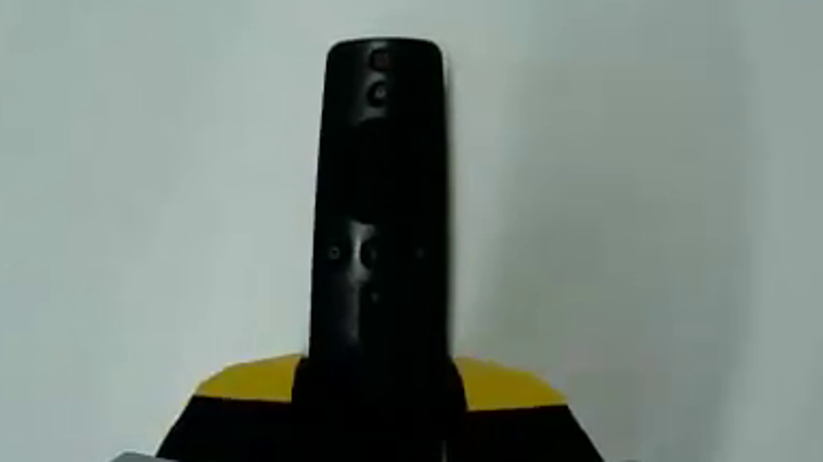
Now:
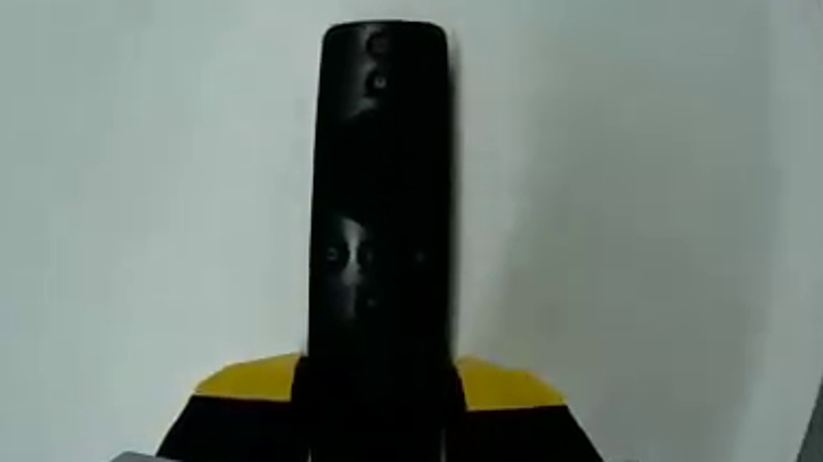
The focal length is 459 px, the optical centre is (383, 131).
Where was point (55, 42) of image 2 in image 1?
hidden
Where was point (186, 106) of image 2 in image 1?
[599, 175]
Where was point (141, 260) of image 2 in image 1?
[565, 339]
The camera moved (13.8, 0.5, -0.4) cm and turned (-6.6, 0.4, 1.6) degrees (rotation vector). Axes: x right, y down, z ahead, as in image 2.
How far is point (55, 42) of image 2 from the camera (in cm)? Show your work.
Same point in image 1: hidden, so can't triangulate
Estimated depth ≈ 15.5 cm
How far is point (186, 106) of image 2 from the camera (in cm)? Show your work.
Same point in image 1: (599, 175)
Lens distortion: too large to triangulate
Estimated depth ≈ 14.5 cm
